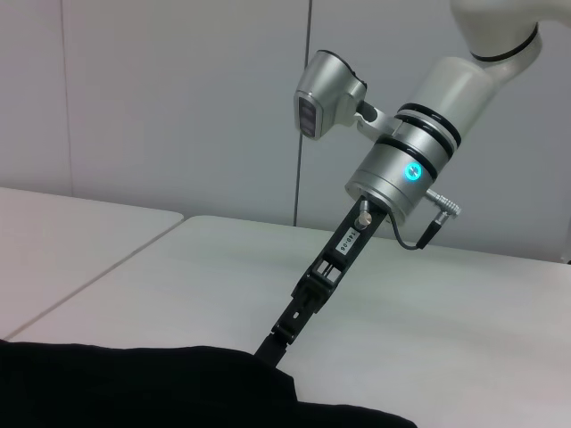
The direct distance between the spot at (113, 380) and the cloth at (133, 388) works out to 0.018 meters.
The direct distance between the spot at (373, 331) and the spot at (313, 195) works out to 0.323 meters.
The direct distance between the spot at (121, 233) and the spot at (426, 160) works out to 0.448 meters.
The direct distance between the spot at (52, 295) and the spot at (94, 234) works out to 0.183 meters.
Along the camera's viewing axis, the cloth at (133, 388) is 0.400 meters out.
The image puts the spot at (373, 331) at a depth of 0.515 meters.
The spot at (52, 295) has a depth from the camera of 0.544 meters.
The range from the camera to the spot at (121, 233) is 0.727 meters.
